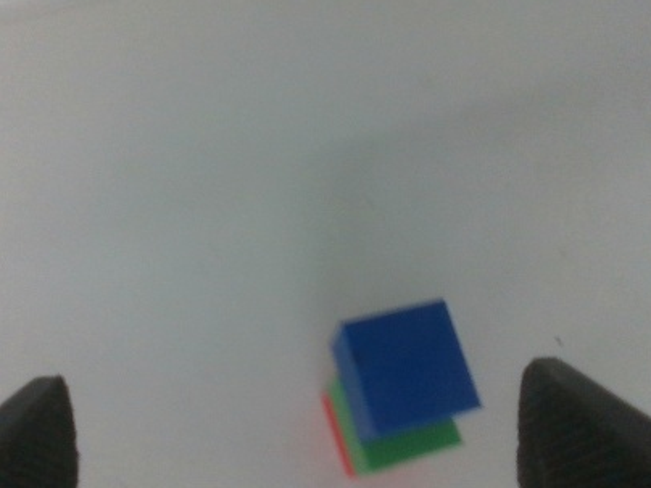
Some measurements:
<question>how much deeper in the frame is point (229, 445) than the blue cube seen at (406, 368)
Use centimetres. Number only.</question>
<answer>12.6</answer>
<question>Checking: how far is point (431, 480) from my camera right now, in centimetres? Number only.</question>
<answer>45.3</answer>
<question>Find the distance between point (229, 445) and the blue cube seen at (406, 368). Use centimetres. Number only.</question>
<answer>17.4</answer>
